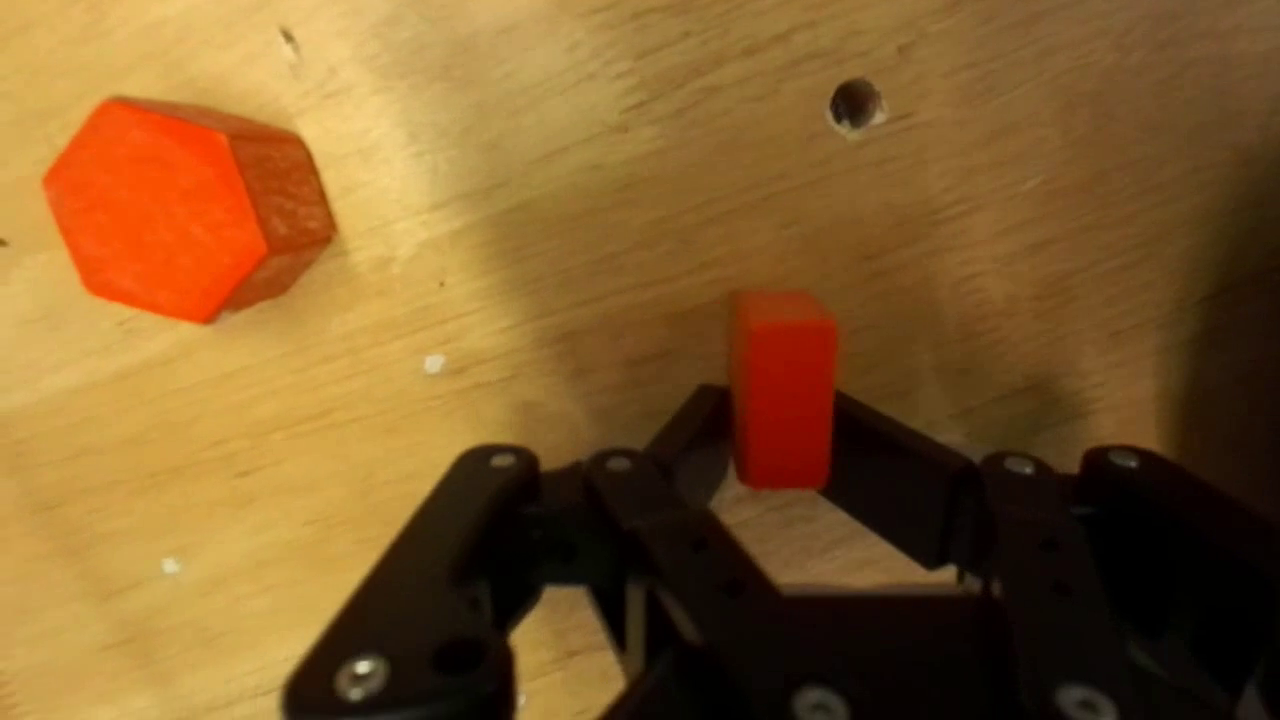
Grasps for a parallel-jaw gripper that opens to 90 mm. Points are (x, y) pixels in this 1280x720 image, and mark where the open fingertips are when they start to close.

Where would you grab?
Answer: [[185, 40], [270, 354]]

